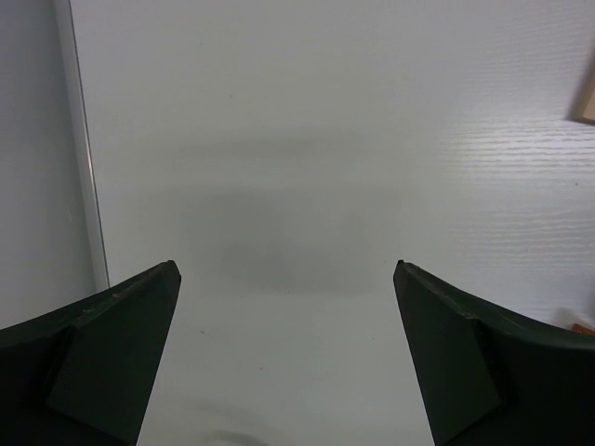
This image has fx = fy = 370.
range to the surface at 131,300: 107 millimetres
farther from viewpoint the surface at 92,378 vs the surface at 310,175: the surface at 310,175
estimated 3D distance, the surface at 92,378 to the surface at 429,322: 92 millimetres
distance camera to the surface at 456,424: 90 millimetres
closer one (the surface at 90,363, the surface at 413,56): the surface at 90,363
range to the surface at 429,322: 108 millimetres
